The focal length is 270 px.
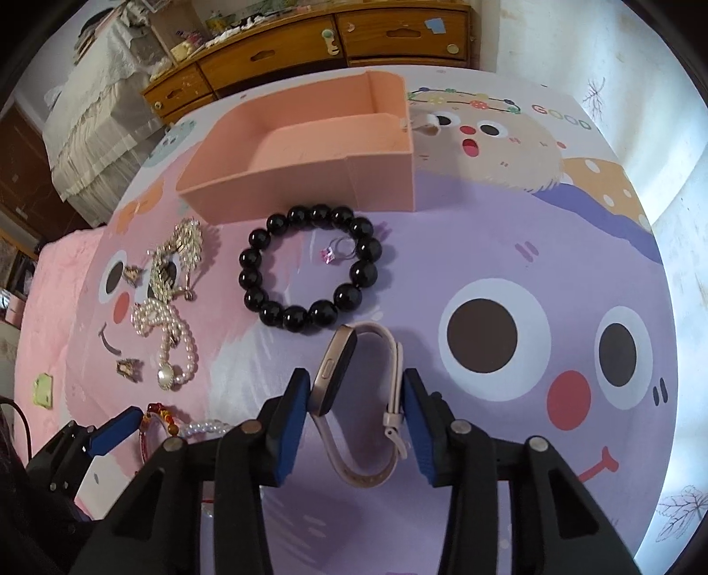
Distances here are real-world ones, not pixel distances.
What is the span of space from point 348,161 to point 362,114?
133mm

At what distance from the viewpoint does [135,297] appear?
195mm

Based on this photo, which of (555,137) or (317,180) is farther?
(555,137)

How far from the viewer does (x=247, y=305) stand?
0.152m

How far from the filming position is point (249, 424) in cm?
7.6

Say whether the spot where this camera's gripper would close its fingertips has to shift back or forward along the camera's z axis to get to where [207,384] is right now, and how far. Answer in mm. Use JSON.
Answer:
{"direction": "forward", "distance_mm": 21}

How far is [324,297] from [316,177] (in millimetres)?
71

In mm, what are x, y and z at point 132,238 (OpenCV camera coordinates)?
(-263, -79, 231)

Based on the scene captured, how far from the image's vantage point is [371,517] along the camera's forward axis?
10.8 centimetres

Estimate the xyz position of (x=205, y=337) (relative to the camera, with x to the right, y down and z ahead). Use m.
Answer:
(-0.101, 0.022, 0.162)

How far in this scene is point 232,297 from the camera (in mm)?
168

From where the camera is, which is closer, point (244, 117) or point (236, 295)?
point (236, 295)

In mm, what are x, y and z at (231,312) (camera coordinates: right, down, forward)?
(-81, 5, 164)

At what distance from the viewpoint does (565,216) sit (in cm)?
14.2

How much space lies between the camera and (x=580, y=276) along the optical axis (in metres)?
0.127

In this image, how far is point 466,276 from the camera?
0.469ft

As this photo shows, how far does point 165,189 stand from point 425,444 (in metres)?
0.356

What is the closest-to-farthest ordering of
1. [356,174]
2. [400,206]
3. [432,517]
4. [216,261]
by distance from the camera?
[432,517] < [356,174] < [400,206] < [216,261]

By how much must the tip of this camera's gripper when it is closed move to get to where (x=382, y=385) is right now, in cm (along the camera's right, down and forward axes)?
(1.3, 0.4, 0.3)

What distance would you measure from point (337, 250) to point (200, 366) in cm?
11.8

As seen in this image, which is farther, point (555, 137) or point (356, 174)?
point (555, 137)

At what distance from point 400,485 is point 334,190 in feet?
0.554

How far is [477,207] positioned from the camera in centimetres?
15.7

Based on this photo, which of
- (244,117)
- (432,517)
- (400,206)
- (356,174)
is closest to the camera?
(432,517)

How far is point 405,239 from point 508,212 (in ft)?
0.245

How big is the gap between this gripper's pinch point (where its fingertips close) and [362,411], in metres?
0.018

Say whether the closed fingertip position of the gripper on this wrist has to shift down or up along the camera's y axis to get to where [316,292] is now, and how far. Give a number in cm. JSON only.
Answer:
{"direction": "up", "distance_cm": 4.4}
